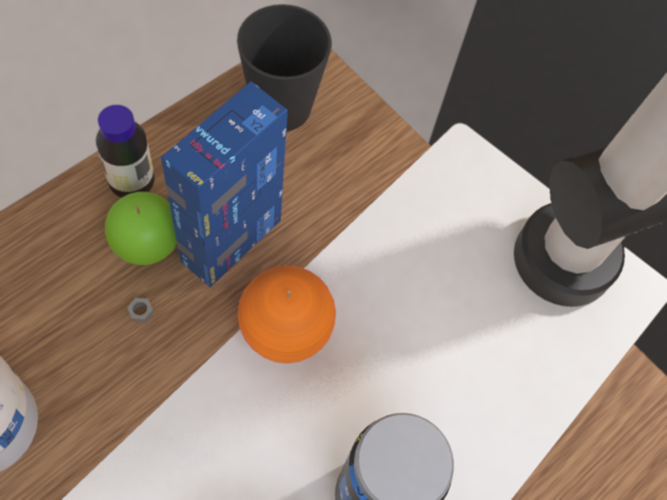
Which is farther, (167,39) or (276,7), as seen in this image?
(167,39)

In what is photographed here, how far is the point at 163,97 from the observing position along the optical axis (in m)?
1.768

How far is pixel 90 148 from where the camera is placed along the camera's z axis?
170.1 cm

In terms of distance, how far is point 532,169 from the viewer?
1343mm

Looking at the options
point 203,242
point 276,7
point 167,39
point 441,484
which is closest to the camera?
point 441,484

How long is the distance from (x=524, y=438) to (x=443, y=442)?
0.177 metres

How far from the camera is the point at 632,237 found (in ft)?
4.097

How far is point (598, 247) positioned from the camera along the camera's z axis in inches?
28.07

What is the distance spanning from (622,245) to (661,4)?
34.9cm

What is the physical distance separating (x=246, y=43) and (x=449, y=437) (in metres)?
0.400

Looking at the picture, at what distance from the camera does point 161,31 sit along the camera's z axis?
6.044ft

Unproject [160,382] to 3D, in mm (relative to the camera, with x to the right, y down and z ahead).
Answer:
(-148, 113, 722)

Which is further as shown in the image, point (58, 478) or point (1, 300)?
point (1, 300)

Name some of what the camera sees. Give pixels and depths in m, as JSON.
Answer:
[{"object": "nut", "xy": [139, 303], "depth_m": 0.744}, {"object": "box", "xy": [227, 182], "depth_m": 0.635}]

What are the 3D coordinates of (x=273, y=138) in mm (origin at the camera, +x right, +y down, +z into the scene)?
(-46, -86, 650)

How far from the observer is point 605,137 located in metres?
1.166

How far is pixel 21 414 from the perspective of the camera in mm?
651

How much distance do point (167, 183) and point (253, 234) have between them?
0.136 meters
